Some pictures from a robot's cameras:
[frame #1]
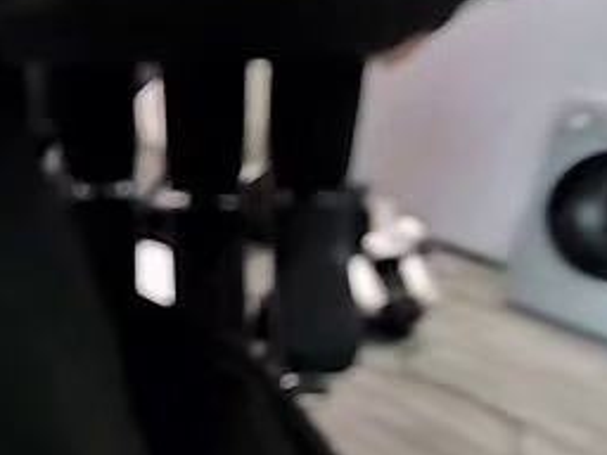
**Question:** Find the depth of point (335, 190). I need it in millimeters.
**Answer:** 118 mm

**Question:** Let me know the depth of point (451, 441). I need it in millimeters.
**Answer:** 1320 mm

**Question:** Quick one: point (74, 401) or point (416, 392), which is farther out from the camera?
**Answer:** point (416, 392)

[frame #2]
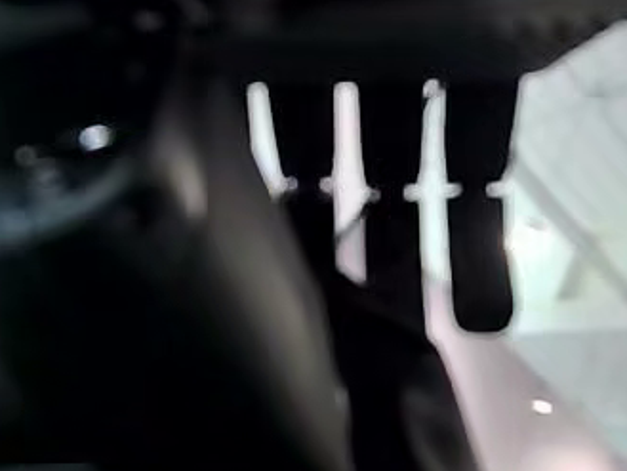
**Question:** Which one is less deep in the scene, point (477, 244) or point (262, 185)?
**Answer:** point (262, 185)

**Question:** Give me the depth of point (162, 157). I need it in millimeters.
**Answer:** 58 mm

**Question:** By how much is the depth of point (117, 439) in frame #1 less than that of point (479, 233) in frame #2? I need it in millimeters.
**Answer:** 53 mm

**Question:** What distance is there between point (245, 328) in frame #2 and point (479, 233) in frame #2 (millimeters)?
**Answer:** 72 mm

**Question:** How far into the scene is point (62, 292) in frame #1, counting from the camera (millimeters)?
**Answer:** 61 mm

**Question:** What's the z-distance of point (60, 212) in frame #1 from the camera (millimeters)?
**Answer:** 64 mm

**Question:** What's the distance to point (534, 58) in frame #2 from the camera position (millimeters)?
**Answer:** 69 mm

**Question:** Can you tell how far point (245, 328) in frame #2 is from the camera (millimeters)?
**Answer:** 68 mm

